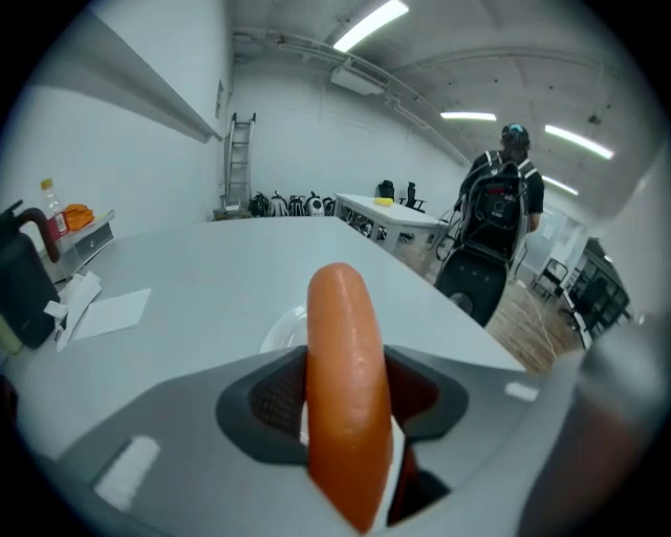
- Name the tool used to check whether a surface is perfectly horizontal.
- a spirit level
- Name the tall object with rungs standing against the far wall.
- a ladder
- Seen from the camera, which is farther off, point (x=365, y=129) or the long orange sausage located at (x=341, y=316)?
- Point (x=365, y=129)
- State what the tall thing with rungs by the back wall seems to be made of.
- It seems to be made of metal.
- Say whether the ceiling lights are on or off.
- on
